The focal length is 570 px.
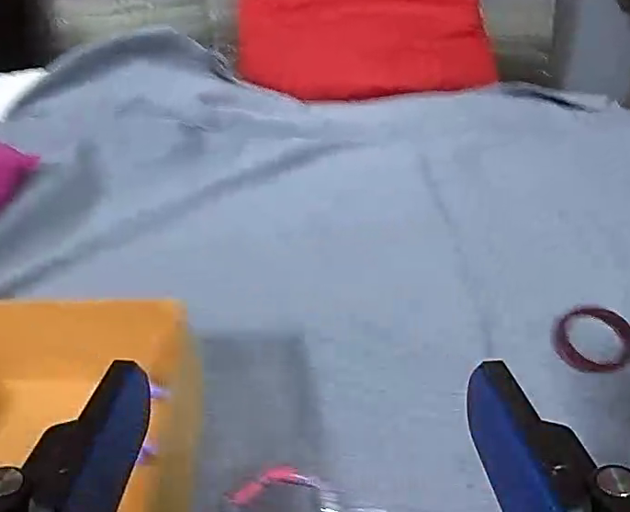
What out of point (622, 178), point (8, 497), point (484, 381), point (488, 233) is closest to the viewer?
point (8, 497)

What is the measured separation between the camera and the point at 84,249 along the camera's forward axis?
1.396 feet

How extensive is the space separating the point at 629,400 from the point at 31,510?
29.9cm

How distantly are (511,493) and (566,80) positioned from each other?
116.8 cm

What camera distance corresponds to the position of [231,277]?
391 mm

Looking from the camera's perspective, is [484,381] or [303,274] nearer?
[484,381]

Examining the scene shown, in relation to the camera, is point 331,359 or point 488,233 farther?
point 488,233

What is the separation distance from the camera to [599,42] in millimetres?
1017

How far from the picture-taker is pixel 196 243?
0.43 m

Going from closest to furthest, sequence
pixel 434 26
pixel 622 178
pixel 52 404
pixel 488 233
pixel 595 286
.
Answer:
1. pixel 52 404
2. pixel 595 286
3. pixel 488 233
4. pixel 622 178
5. pixel 434 26

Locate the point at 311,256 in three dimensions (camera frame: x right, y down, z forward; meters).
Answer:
(-0.002, 0.001, 0.408)

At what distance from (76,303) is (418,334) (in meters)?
0.20

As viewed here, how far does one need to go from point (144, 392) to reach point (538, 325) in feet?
0.91

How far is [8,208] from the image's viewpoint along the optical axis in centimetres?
42.7

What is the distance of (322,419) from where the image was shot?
28.7 centimetres

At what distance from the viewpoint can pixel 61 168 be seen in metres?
0.49

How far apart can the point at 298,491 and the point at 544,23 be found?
1.01 metres

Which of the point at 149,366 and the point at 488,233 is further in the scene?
the point at 488,233

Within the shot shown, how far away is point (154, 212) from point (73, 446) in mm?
395

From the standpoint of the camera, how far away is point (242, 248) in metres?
0.42

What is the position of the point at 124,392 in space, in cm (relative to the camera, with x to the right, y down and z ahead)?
(-3.9, 2.8, 10.9)

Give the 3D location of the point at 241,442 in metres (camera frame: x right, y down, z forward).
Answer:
(-0.037, 0.096, 0.277)

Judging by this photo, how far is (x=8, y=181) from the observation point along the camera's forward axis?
1.419ft
